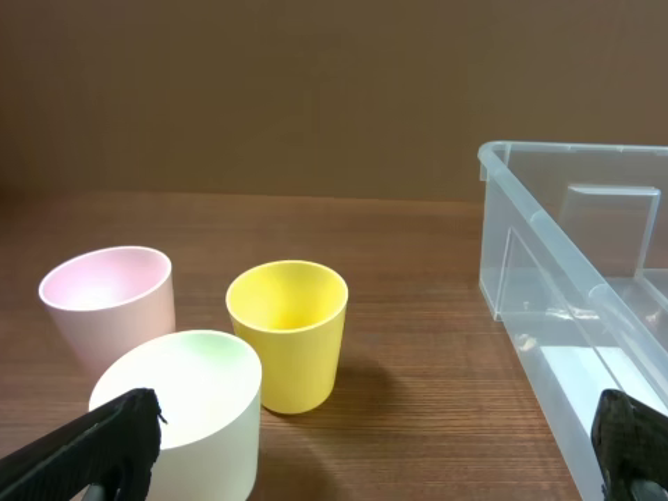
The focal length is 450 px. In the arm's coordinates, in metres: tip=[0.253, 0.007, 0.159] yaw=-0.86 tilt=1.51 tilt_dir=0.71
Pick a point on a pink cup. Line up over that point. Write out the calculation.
Pink cup: pixel (105, 292)
Going straight down, the gripper lands: below the image
Offset right in the image ≈ -0.188 m
Offset up in the image ≈ 0.192 m
Image right, in the arm's axes = (cos(yaw), sin(yaw)) = (cos(-0.86), sin(-0.86)) = (0.652, -0.758)
Image up, in the arm's axes = (-sin(yaw), cos(yaw)) = (0.758, 0.652)
Move = offset right · image right + offset up · image up = -0.188 · (0.652, -0.758) + 0.192 · (0.758, 0.652) = (0.023, 0.268) m
New position = tip + move = (0.253, 0.007) + (0.023, 0.268) = (0.276, 0.275) m
Length of the move = √(0.023² + 0.268²) = 0.269 m
Lined up before moving (within 0.02 m)? 0.269 ≥ 0.02, so no
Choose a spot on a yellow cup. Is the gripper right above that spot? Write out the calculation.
Yellow cup: pixel (287, 297)
Going straight down, the gripper lands: below the image
Offset right in the image ≈ -0.061 m
Offset up in the image ≈ 0.202 m
Image right, in the arm's axes = (cos(yaw), sin(yaw)) = (cos(-0.86), sin(-0.86)) = (0.652, -0.758)
Image up, in the arm's axes = (-sin(yaw), cos(yaw)) = (0.758, 0.652)
Move = offset right · image right + offset up · image up = -0.061 · (0.652, -0.758) + 0.202 · (0.758, 0.652) = (0.113, 0.178) m
New position = tip + move = (0.253, 0.007) + (0.113, 0.178) = (0.366, 0.185) m
Length of the move = √(0.113² + 0.178²) = 0.211 m
Lined up (within 0.02 m)? 0.211 ≥ 0.02, so no
